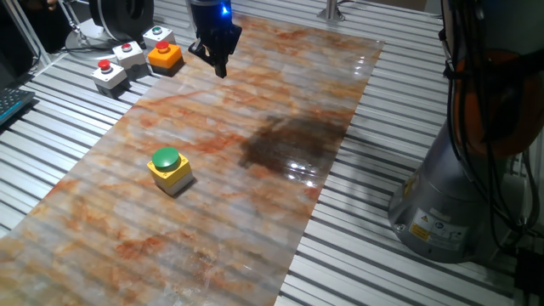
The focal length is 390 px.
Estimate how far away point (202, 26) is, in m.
0.726
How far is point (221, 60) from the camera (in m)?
0.803
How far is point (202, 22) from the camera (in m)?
0.719
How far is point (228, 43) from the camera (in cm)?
78.7
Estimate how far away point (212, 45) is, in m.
0.766
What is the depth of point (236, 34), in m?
0.801
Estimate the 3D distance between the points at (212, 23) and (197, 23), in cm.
3.3
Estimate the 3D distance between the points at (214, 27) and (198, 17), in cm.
3.4
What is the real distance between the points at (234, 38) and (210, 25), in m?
0.093
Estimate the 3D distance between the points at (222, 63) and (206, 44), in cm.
7.4
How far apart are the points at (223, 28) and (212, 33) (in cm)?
3.1
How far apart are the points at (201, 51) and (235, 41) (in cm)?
9.1
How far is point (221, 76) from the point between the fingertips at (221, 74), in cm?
1.4
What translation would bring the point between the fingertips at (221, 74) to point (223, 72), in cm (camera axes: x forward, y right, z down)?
-1.5, 0.6, -0.1
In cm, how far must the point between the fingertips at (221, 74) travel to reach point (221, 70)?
2.3
